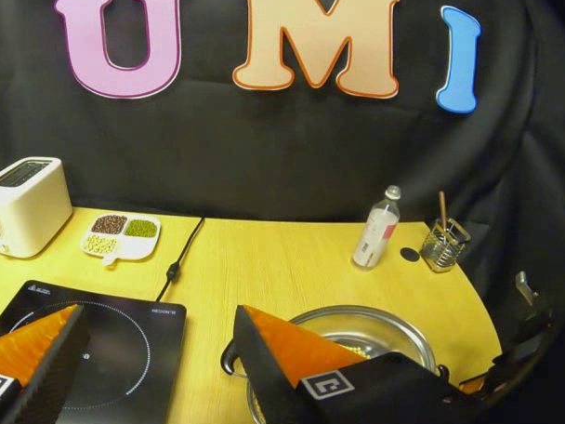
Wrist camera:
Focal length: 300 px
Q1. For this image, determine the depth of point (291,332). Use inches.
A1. 5.1 inches

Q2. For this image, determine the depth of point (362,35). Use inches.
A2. 18.7 inches

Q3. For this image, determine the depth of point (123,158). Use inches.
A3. 21.4 inches

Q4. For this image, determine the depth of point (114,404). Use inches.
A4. 8.6 inches

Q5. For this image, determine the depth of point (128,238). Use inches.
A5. 20.2 inches

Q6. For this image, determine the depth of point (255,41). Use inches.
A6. 17.9 inches

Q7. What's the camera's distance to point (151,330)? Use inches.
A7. 12.6 inches

